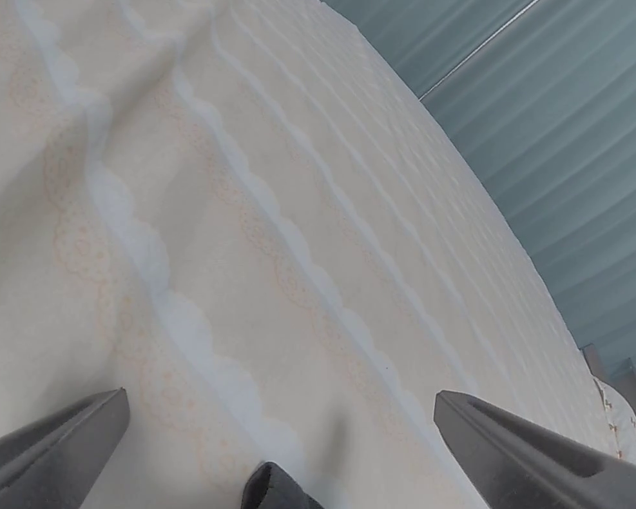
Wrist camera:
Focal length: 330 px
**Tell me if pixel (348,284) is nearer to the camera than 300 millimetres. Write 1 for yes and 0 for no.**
1

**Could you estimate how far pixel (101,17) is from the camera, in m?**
0.137 metres

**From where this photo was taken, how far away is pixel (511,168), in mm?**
1192 millimetres

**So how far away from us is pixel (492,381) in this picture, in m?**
0.274 metres

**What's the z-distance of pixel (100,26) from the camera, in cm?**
13.3 centimetres

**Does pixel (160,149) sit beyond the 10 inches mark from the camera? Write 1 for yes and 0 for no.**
0

